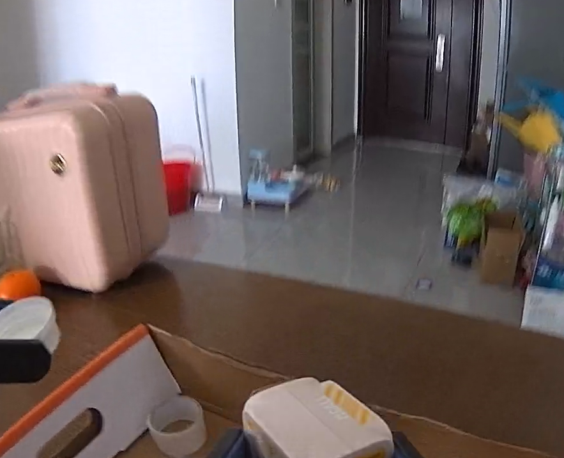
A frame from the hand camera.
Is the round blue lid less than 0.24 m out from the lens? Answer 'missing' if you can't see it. missing
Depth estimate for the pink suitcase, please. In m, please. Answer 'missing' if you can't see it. 0.50 m
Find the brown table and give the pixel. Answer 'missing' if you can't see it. (379, 335)
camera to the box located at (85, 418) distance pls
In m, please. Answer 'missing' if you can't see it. 0.31 m
